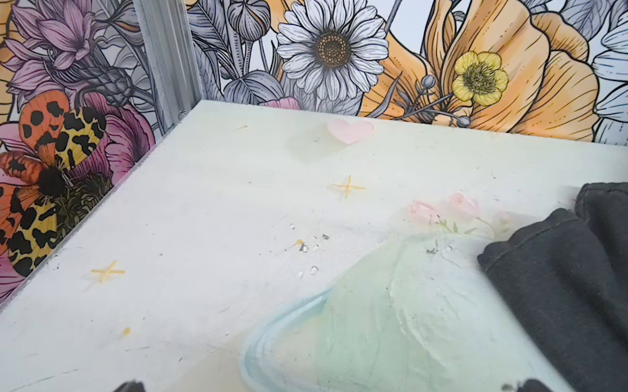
Along the camera's viewing axis, the surface at <356, 194> is 33.4cm out.
The surface at <352, 112> appears at a camera distance of 47.4cm.
Measured from the camera, the surface at <339, 202> is 32.6cm away.
